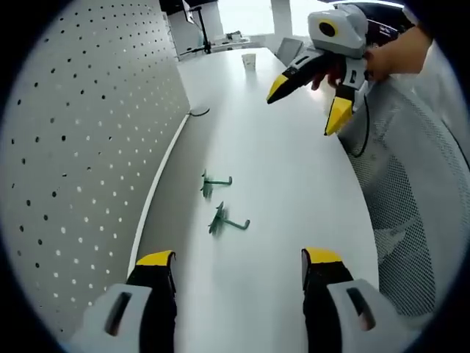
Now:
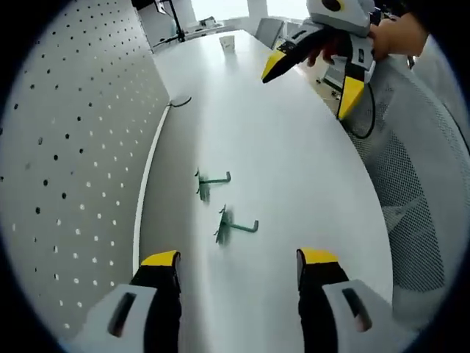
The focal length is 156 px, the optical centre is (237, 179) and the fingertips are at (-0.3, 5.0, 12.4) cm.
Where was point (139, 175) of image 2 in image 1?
[150, 179]
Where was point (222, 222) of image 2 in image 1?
[217, 216]
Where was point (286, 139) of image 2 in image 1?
[287, 153]
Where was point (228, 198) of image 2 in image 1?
[227, 198]
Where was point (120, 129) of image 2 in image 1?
[142, 128]
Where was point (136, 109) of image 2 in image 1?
[159, 113]
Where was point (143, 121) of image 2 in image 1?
[164, 124]
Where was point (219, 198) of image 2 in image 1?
[219, 198]
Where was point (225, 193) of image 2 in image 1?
[226, 194]
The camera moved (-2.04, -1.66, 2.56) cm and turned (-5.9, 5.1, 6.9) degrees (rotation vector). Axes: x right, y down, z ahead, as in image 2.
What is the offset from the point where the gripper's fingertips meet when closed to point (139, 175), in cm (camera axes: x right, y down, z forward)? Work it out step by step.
In image 1: (150, 179)
Lens distortion: too large to triangulate
Estimated depth: about 21.0 cm
Right of the camera: about -15.3 cm
Down from the camera: about -0.7 cm
Offset = (right, down, depth) - fingertips = (-15.3, -0.7, 21.0) - (-0.3, 5.0, 12.4) = (-15.0, -5.7, 8.6) cm
Would closing now pinch that exact spot? no
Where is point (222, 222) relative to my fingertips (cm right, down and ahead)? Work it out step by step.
In image 1: (217, 216)
Lens distortion: small
Corrected for the turn = (217, 216) rotated by (5.9, -5.1, -6.9) degrees = (207, 203)
Parallax in y = 203 - 222 = -19 px
Pixels from centre = 203 - 179 = 24 px
Depth = (focal length * move down - pixels from centre * move ahead) / parallax = (156 * (-1.66) - 24 * 2.56) / (-19) = (-258.96 - 61.44) / (-19) = -320.4 / (-19) = 16.9 cm
Right of the camera = (x - centre x) * depth / focal length = (222 - 237) * 16.9 / 156 = -1.6 cm
Down from the camera = (y - centre y) * depth / focal length = (222 - 179) * 16.9 / 156 = 4.7 cm
Offset = (right, down, depth) - fingertips = (-1.6, 4.7, 16.9) - (-0.3, 5.0, 12.4) = (-1.3, -0.3, 4.5) cm
Would closing now pinch that exact spot? no
